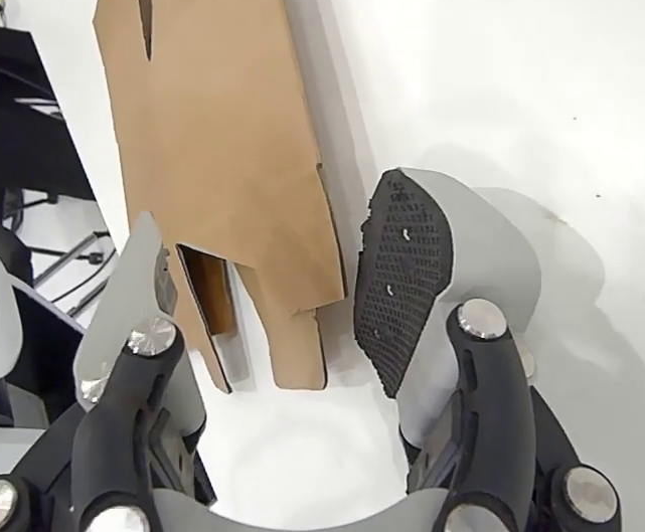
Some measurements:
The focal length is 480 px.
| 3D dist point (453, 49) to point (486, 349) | 4 inches |
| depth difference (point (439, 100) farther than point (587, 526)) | 3 inches |
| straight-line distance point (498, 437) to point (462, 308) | 1 inch |
